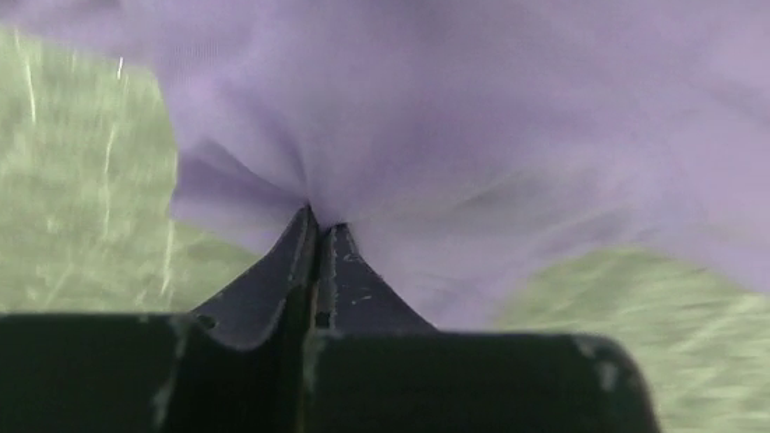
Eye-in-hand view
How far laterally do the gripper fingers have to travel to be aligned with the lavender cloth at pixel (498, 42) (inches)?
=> Estimate: 2.2 in right.
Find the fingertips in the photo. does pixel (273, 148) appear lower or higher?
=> Pixel (273, 148) is higher in the photo.
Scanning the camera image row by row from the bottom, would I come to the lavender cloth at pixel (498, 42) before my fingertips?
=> No.
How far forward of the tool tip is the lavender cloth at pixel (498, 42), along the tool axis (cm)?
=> 6.3 cm forward.
